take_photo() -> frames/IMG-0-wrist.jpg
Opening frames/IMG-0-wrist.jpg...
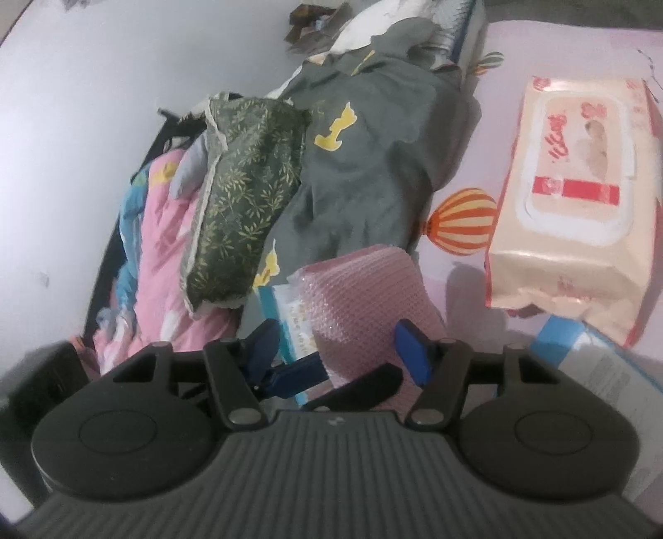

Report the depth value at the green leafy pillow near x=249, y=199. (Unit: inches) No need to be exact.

18 in

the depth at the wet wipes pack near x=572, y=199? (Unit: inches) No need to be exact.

5 in

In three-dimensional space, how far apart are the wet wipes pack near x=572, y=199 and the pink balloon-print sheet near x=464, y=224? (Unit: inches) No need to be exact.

4 in

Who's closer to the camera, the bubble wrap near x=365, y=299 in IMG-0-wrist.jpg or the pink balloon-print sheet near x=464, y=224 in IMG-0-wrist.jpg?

The bubble wrap

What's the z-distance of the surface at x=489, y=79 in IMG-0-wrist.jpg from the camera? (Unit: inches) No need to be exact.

10 in

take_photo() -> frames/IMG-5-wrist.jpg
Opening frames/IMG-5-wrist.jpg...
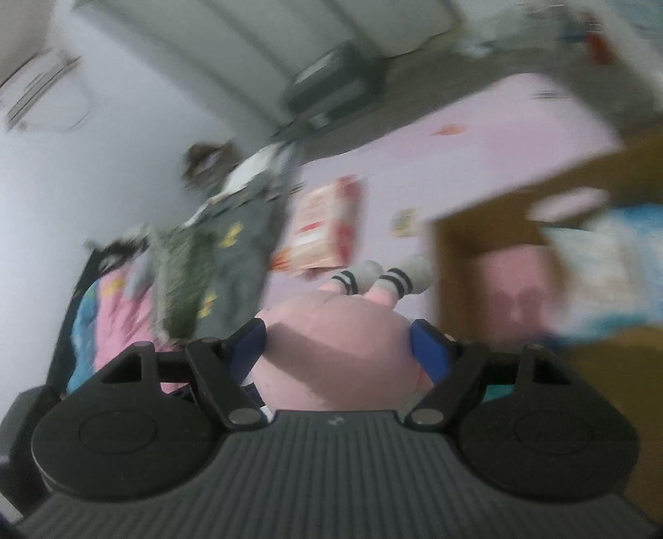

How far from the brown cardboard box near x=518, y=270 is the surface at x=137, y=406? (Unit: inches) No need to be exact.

13 in

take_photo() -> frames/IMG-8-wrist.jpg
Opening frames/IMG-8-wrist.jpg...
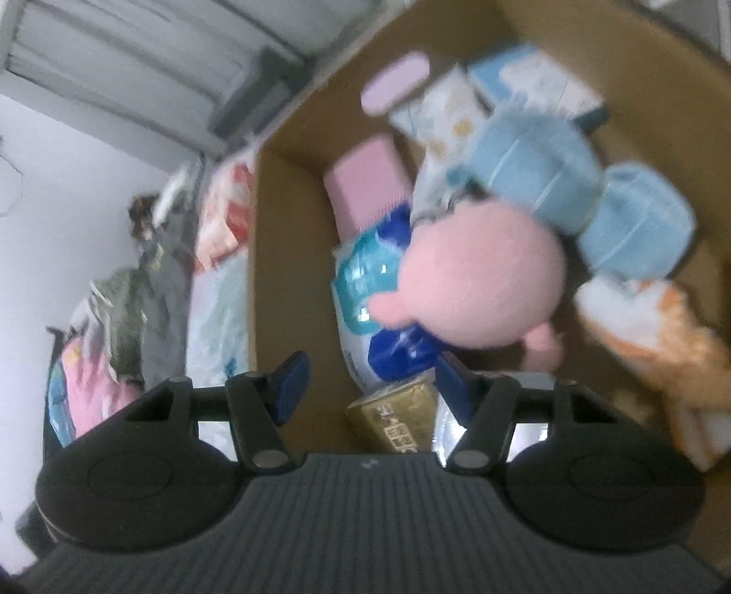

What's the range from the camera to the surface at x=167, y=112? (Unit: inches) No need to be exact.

85 in

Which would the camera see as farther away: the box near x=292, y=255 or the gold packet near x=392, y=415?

The box

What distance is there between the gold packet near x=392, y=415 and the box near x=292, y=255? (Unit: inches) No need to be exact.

6 in

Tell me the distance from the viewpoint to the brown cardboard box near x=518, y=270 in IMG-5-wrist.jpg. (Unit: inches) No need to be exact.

11 in

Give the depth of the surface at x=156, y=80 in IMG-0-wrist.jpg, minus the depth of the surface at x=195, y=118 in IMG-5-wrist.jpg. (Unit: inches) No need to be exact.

-27 in

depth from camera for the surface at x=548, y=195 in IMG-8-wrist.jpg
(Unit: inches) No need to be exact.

6 in

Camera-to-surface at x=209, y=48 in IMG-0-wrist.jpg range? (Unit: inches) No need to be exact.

80 in

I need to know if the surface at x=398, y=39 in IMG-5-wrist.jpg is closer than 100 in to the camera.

Yes

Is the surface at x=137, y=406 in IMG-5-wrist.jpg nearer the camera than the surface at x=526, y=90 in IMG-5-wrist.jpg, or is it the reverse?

The surface at x=137, y=406 in IMG-5-wrist.jpg

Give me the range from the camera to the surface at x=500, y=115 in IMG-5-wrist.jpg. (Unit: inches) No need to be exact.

16 in

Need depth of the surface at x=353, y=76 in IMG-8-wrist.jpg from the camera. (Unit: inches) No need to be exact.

9 in

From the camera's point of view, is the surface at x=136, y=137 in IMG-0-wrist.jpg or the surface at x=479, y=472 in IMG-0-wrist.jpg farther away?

The surface at x=136, y=137 in IMG-0-wrist.jpg

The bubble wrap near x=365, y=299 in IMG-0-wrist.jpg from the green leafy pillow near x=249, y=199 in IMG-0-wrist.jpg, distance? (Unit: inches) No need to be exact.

15 in

